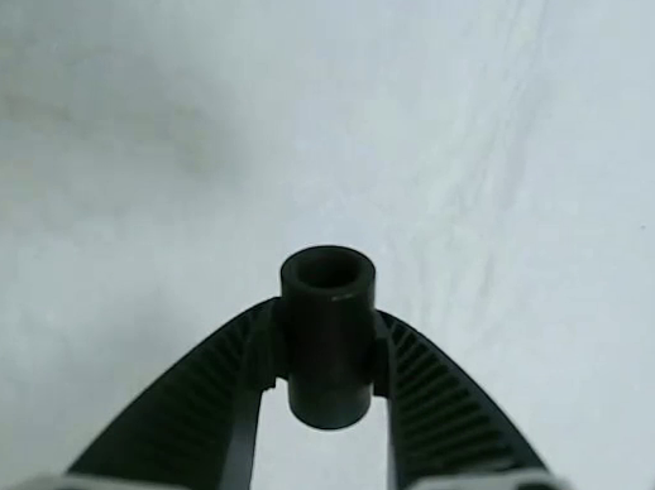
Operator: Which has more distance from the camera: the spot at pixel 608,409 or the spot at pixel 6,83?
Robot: The spot at pixel 608,409.
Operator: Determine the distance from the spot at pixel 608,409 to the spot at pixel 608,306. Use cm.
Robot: 3.9 centimetres.
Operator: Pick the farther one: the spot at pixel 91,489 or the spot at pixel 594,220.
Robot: The spot at pixel 594,220.
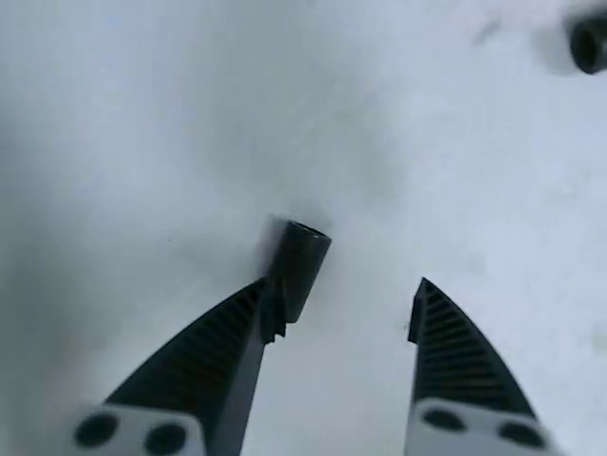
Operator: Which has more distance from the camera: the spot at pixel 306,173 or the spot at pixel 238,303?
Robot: The spot at pixel 306,173.
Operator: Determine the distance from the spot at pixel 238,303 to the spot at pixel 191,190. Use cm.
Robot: 6.8 centimetres.
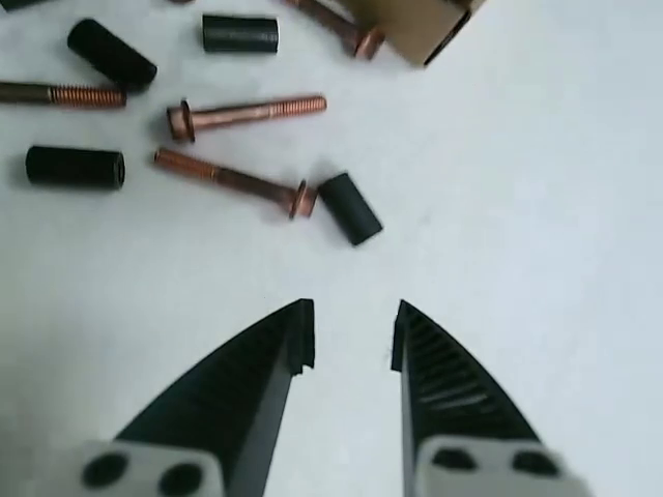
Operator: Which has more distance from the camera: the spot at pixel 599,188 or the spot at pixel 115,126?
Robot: The spot at pixel 599,188.
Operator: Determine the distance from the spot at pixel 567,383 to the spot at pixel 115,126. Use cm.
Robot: 25.0 centimetres.
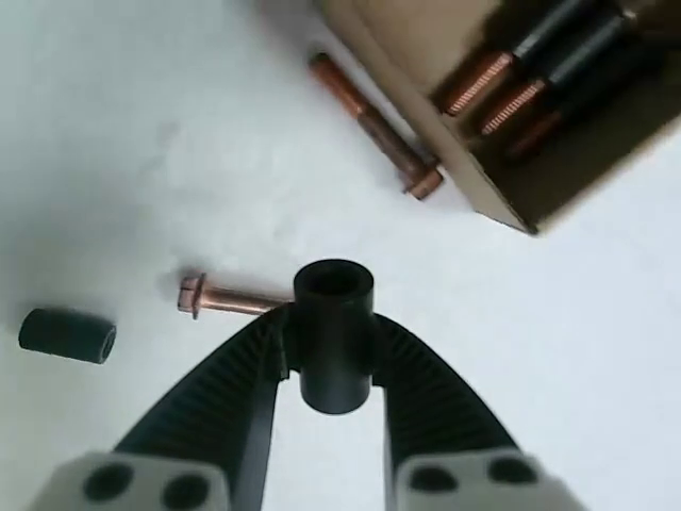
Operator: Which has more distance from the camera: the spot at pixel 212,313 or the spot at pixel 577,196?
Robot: The spot at pixel 212,313.
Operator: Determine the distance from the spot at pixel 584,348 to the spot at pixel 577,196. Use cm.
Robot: 11.0 centimetres.
